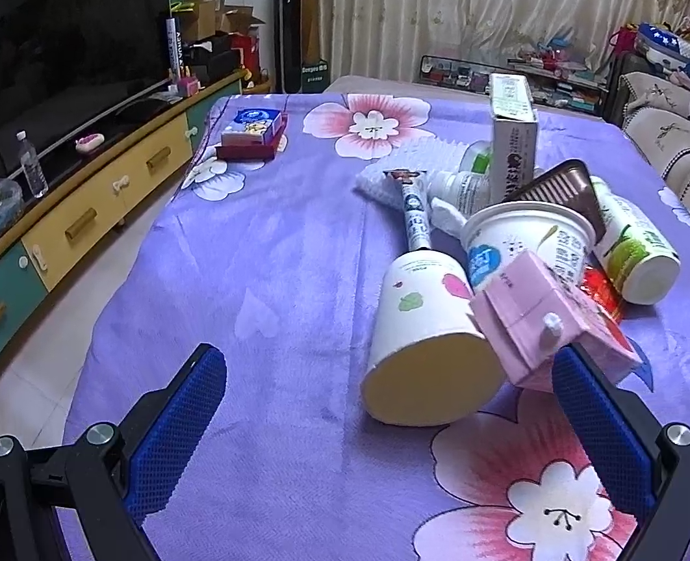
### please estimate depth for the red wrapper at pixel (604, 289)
25.9 cm

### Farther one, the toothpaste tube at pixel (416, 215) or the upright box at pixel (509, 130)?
the toothpaste tube

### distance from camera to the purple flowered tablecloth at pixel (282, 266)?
30.4 cm

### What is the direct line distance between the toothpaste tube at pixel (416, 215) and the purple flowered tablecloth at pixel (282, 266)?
10.9 cm

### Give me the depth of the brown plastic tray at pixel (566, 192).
21.7 cm

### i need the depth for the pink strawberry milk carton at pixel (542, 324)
14.3 cm

